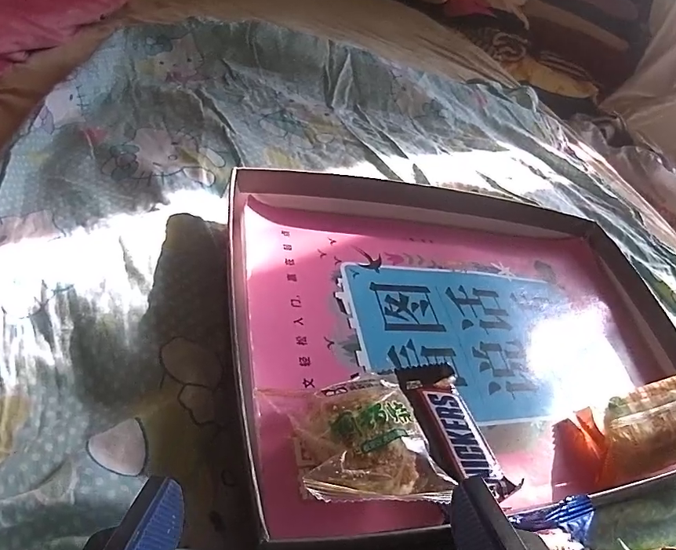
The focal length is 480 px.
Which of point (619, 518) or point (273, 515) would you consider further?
point (619, 518)

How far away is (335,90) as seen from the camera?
53.0 cm

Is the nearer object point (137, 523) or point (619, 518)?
point (137, 523)

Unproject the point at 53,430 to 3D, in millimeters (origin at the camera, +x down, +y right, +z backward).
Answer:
(61, -121, -172)

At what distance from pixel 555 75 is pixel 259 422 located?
1.757m

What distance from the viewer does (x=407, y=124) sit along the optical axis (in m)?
0.534

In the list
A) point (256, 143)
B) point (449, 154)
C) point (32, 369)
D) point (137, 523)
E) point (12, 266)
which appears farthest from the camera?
point (449, 154)

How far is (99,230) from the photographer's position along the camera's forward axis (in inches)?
10.16

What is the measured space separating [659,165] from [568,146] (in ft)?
2.839

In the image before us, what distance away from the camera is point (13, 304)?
0.203 metres

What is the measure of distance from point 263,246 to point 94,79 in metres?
0.307

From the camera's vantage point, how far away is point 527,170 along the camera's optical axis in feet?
1.713

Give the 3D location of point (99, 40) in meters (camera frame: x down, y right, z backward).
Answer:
(-0.371, -0.348, -0.610)

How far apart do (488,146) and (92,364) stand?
0.487 m

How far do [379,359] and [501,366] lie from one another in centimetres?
7.3

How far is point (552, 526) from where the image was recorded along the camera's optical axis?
5.69 inches

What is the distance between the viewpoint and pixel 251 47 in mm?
533

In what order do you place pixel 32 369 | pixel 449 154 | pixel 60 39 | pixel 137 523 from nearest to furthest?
pixel 137 523 → pixel 32 369 → pixel 449 154 → pixel 60 39

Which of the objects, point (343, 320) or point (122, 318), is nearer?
point (122, 318)

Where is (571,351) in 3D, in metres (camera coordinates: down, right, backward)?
(0.044, 0.150, -0.283)

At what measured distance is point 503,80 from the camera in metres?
0.916

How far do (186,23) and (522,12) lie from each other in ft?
4.732

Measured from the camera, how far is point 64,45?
58.2 cm
